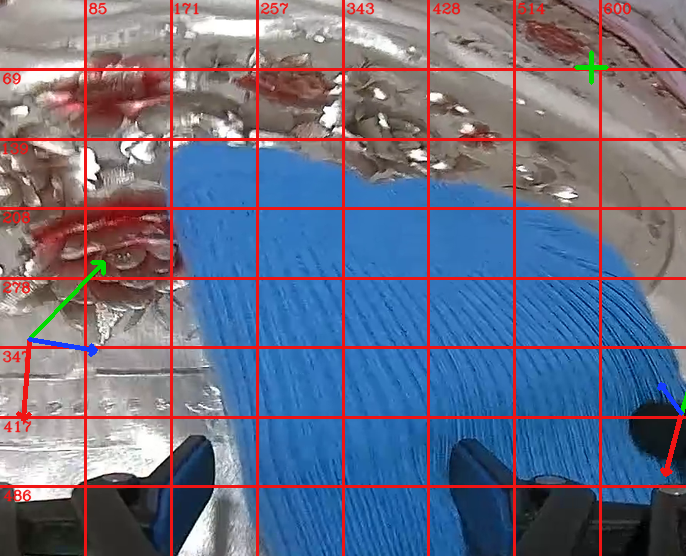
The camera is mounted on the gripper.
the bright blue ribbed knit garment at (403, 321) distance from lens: 18.0 centimetres
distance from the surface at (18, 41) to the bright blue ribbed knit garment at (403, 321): 43.1 centimetres
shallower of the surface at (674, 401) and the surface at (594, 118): the surface at (674, 401)
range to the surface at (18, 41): 40.5 centimetres
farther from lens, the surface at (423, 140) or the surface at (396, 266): the surface at (423, 140)
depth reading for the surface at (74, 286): 23.4 centimetres
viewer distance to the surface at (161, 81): 38.1 centimetres
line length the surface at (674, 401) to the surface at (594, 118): 40.2 centimetres
